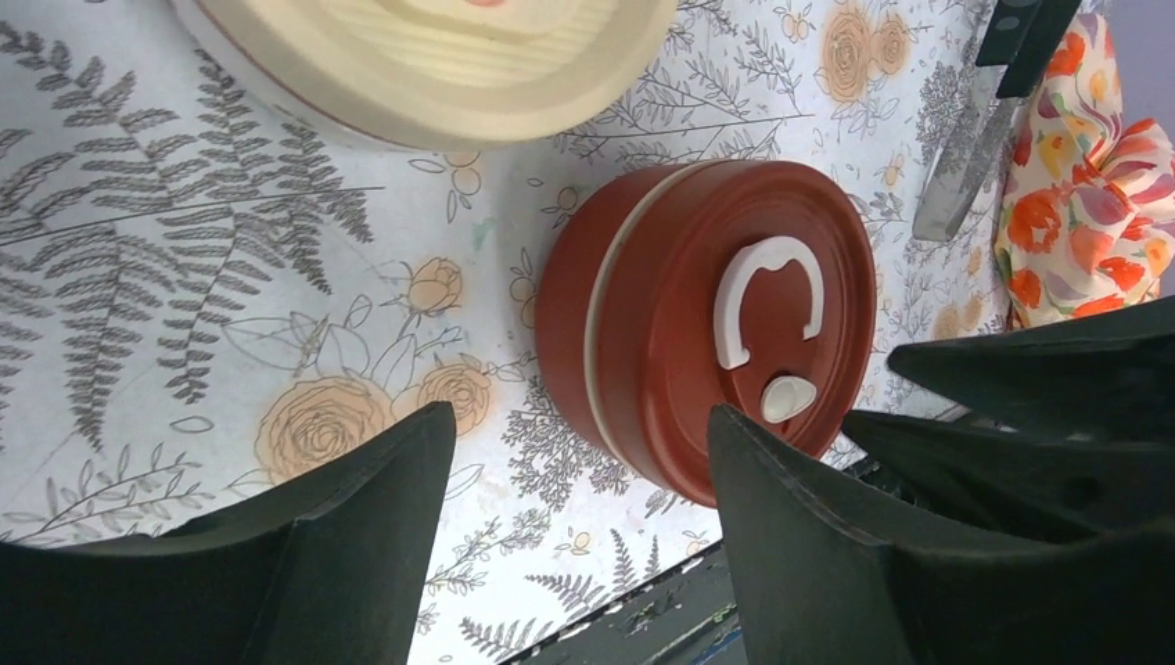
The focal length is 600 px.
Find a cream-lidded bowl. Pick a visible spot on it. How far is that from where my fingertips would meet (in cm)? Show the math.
Where the fingertips would meet: pixel (581, 414), depth ~ 14.9 cm
Cream-lidded bowl: pixel (409, 75), depth ~ 11.4 cm
Ahead = object depth - fingertip depth = 11.4 - 14.9 = -3.5 cm
Right of the fingertips ~ -3.3 cm
Down from the fingertips ~ -7.0 cm
Total distance = sqrt(ahead**2 + right**2 + down**2) = sqrt((-3.5)**2 + (-3.3)**2 + (-7.0)**2) = 8.5 cm
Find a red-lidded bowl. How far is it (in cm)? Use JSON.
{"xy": [675, 245], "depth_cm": 16.4}
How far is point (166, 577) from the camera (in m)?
0.049
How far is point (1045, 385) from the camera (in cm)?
16.4
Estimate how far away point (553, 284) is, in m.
0.199
